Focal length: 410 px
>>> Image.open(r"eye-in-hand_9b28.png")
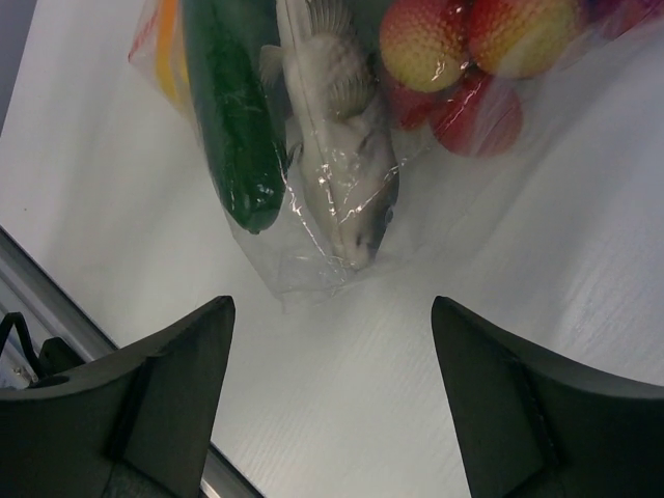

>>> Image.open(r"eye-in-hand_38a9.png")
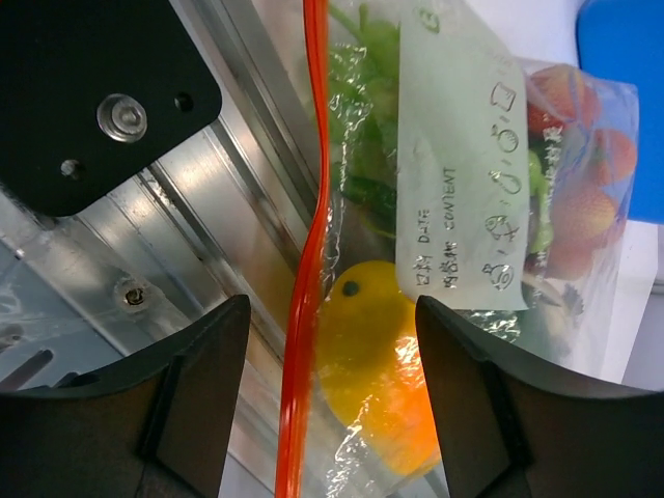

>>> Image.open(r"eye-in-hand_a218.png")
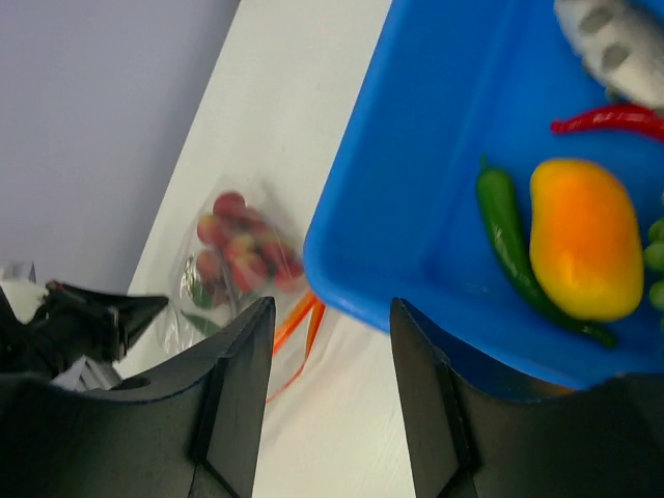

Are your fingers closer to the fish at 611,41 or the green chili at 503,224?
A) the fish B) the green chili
B)
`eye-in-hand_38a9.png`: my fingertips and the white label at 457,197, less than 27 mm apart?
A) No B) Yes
A)
